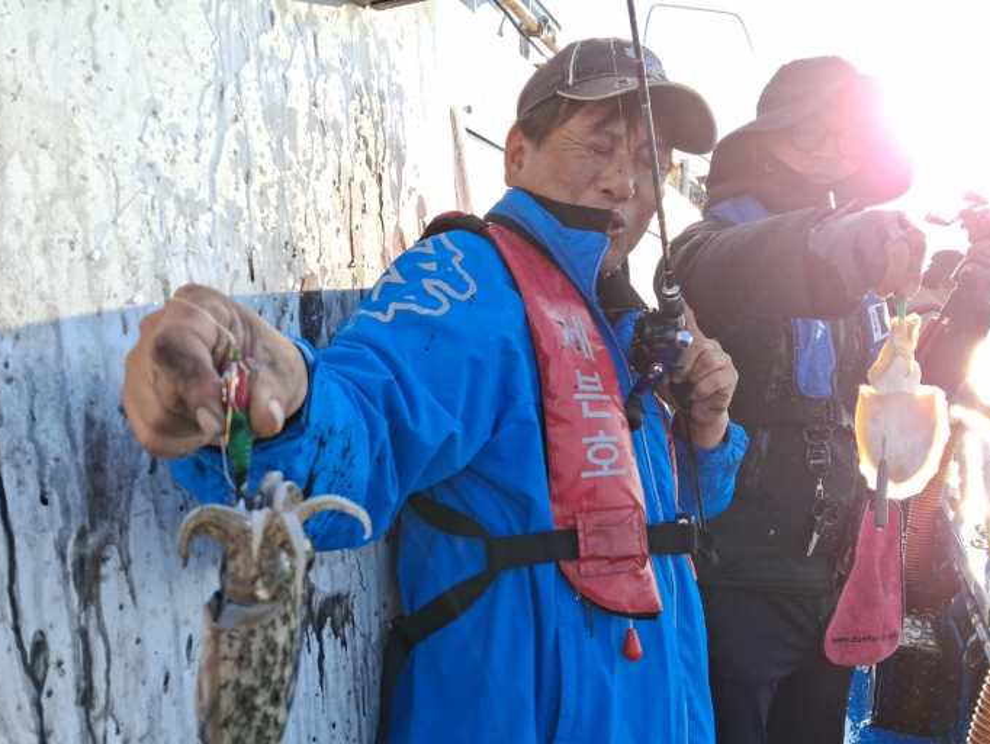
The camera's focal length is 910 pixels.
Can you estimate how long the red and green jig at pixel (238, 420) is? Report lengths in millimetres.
94 mm.
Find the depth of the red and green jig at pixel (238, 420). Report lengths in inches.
22.1 in.
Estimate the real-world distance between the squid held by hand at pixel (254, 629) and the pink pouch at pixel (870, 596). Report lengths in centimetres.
105.2 cm.
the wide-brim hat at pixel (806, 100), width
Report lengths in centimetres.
26.0 cm.
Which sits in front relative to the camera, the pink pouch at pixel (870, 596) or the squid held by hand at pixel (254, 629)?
The squid held by hand.
